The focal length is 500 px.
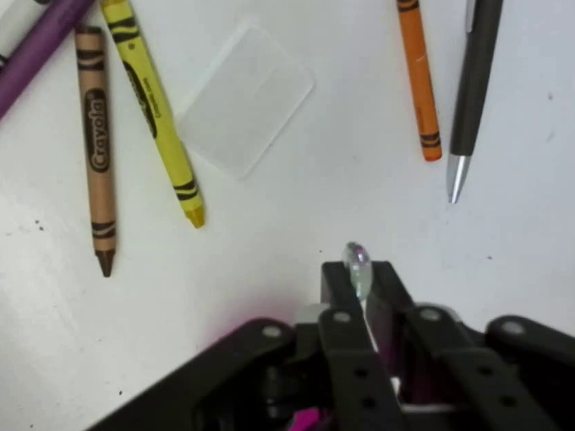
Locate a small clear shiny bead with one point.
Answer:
[358,269]

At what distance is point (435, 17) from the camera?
0.703 ft

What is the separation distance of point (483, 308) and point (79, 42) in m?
0.250

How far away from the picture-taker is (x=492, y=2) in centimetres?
21.2

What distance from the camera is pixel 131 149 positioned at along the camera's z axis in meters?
0.184

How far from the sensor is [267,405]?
0.394ft

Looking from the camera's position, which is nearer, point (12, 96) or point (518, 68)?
point (12, 96)

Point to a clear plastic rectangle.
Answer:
(244, 100)

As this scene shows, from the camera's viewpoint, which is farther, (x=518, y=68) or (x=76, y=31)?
(x=518, y=68)

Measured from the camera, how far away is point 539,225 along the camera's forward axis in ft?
0.940

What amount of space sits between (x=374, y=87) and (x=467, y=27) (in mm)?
49

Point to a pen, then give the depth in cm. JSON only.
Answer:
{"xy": [476, 83], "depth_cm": 22.4}

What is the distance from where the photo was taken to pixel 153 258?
20.3 cm

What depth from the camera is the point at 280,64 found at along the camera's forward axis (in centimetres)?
19.5

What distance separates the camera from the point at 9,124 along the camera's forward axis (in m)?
0.166

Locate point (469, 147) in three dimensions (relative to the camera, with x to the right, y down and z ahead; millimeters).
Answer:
(83, -31, 235)

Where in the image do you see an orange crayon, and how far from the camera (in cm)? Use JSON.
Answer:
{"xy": [417, 70], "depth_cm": 21.4}

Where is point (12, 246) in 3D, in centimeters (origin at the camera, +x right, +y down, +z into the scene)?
(-10.0, 1.1, 18.0)

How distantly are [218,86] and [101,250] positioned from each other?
76 mm

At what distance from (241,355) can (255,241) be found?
0.366 ft

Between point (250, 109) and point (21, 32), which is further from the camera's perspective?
point (250, 109)
